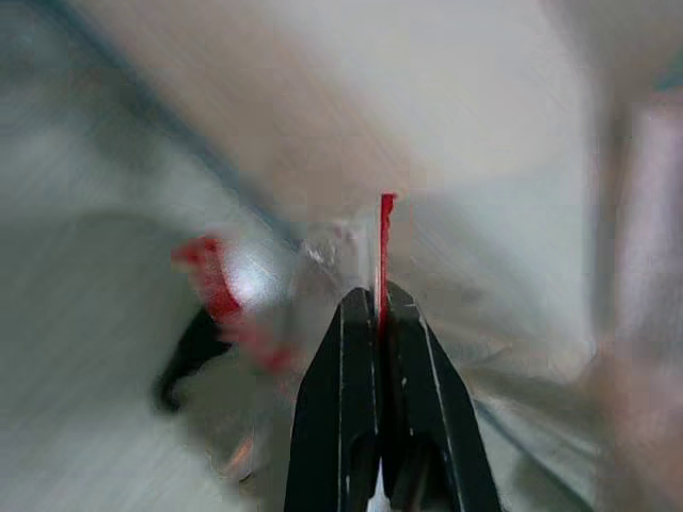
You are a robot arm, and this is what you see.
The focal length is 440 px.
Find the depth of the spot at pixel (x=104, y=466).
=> About 56.4 cm.
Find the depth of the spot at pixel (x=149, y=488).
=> About 56.8 cm.
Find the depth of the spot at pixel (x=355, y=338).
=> About 8.3 cm.
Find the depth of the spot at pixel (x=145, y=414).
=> About 55.4 cm.
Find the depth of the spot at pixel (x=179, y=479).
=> About 55.5 cm.
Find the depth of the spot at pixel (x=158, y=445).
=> About 55.0 cm.
